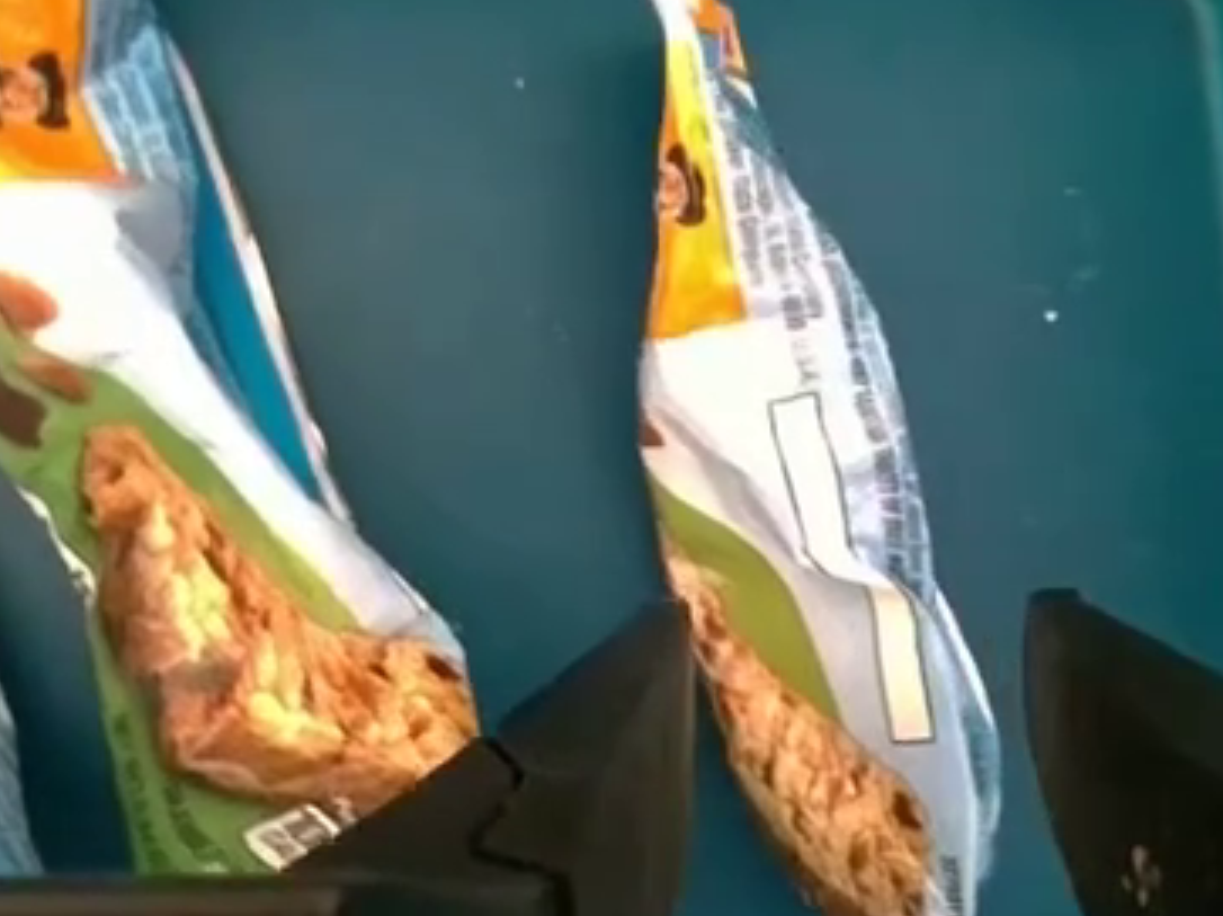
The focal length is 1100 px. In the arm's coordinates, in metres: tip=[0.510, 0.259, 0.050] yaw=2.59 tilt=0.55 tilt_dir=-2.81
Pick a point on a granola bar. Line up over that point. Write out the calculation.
Granola bar: at (792, 549)
Going straight down, the gripper lands at: (795, 615)
Offset right in the image ≈ -0.001 m
Offset up in the image ≈ 0.007 m
Image right, in the arm's axes = (cos(yaw), sin(yaw)) = (cos(2.59), sin(2.59)) = (-0.852, 0.524)
Image up, in the arm's axes = (-sin(yaw), cos(yaw)) = (-0.524, -0.852)
Move = offset right × image right + offset up × image up = -0.001 × (-0.852, 0.524) + 0.007 × (-0.524, -0.852) = (-0.003, -0.006) m
Goal = tip + move = (0.510, 0.259) + (-0.003, -0.006) = (0.507, 0.253) m
Length of the move = √((-0.003)² + (-0.006)²) = 0.007 m
Lined up before moving (within 0.02 m)? 0.007 < 0.02, so yes
